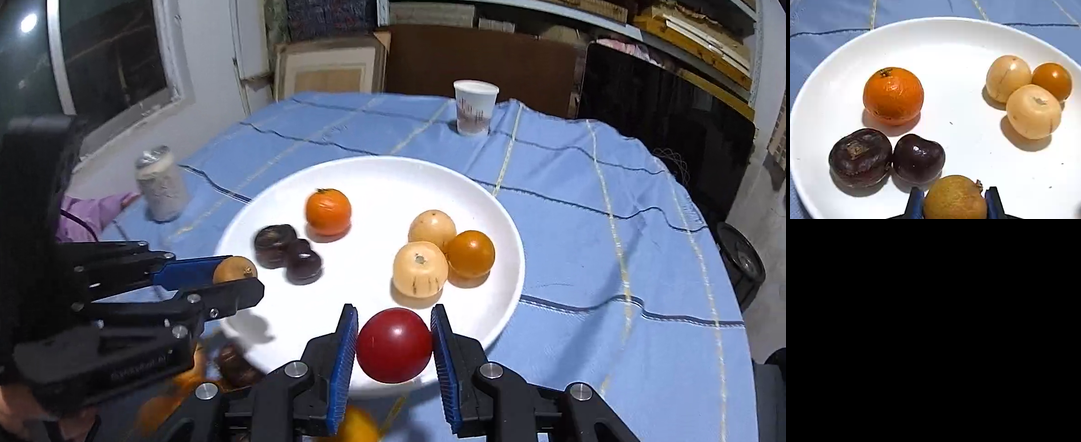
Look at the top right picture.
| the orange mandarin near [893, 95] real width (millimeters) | 45 |
